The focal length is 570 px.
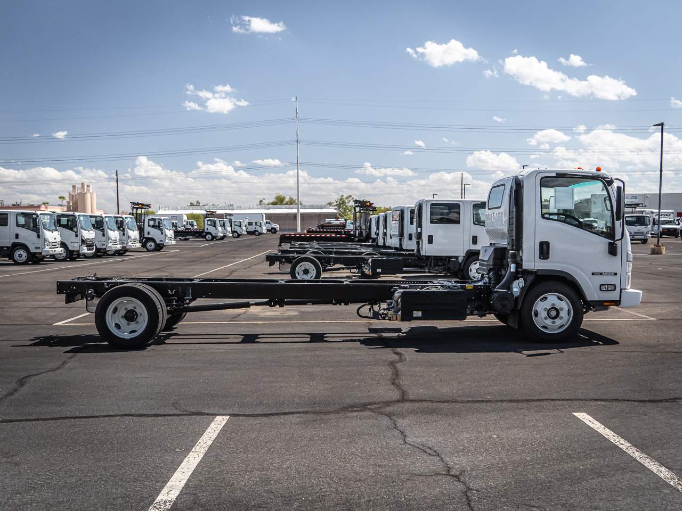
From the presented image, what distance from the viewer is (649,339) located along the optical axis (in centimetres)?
868

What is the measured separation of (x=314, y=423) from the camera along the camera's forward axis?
501 cm

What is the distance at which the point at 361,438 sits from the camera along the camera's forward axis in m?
4.66

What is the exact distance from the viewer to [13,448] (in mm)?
4500

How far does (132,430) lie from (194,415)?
0.57 meters

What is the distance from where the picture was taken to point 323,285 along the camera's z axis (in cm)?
838

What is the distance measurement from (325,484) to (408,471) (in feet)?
2.02

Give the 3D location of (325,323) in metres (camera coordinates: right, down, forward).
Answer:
(-0.28, 1.22, 10.24)

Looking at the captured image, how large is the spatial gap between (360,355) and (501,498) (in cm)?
399

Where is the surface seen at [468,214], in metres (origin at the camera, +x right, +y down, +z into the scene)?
(3.78, -1.23, 17.02)

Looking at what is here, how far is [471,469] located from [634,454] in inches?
51.7

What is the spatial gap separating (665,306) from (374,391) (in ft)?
29.8

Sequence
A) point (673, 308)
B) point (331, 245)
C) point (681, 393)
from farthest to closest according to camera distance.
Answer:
point (331, 245), point (673, 308), point (681, 393)

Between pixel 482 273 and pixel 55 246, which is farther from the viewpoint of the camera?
pixel 55 246

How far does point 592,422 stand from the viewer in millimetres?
5031

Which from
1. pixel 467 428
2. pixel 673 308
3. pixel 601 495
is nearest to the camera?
pixel 601 495

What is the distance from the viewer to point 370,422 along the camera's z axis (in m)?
5.04

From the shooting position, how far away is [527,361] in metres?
7.24

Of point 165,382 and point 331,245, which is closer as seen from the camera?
point 165,382

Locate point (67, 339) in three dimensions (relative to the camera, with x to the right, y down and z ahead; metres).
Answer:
(-4.20, 1.30, 8.77)

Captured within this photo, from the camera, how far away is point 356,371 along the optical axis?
6750 millimetres

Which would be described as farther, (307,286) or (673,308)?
(673,308)

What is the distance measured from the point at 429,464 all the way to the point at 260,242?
48251 millimetres
